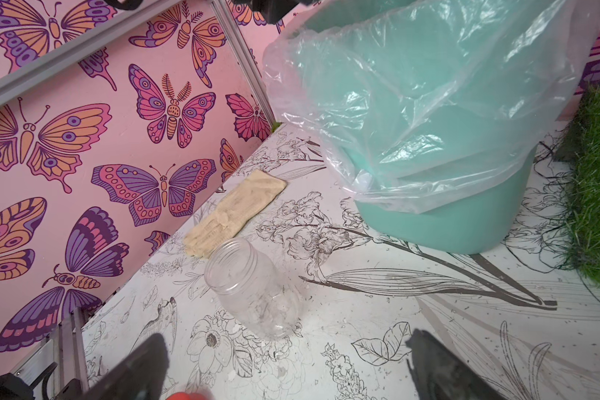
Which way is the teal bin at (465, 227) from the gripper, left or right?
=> right
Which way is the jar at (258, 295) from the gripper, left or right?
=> left
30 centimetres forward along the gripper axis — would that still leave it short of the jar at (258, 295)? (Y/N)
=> N
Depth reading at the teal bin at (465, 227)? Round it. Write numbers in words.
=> twenty-six centimetres
